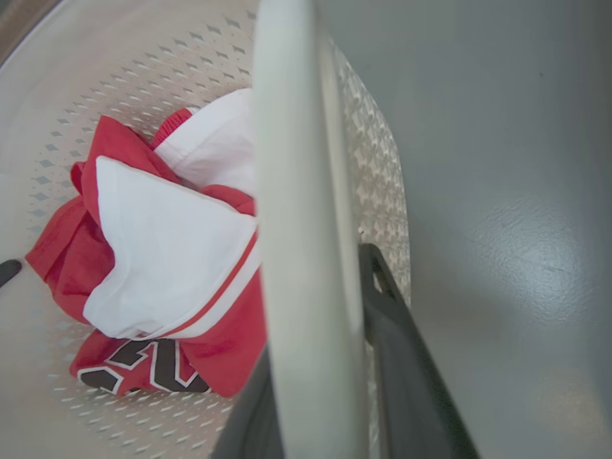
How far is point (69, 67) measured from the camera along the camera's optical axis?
0.179 meters

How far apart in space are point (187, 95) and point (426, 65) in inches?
6.14

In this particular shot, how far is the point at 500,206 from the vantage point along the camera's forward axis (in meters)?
0.181

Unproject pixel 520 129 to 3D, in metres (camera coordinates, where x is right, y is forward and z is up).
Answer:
(0.129, 0.175, 0.060)

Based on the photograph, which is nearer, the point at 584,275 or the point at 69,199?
the point at 584,275

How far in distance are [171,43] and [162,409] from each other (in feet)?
0.705

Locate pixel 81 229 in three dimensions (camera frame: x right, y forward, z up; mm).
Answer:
(-157, 230, 0)

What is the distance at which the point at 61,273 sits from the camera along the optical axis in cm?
23.0

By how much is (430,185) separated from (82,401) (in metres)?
0.269

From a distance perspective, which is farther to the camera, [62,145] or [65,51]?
[62,145]

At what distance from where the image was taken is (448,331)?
19.4cm

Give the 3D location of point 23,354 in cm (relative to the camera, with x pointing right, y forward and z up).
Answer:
(-19.7, 22.7, -8.8)

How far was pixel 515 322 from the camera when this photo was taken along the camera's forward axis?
0.179m

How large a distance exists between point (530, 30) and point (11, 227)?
1.221ft

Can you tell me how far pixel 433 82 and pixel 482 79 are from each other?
0.030 meters

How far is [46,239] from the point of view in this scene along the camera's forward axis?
236mm

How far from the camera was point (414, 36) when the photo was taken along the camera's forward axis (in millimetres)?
202

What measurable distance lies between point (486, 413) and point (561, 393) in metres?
0.046

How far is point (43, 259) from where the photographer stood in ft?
0.770

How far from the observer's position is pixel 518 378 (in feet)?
0.585

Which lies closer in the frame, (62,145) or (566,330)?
(566,330)
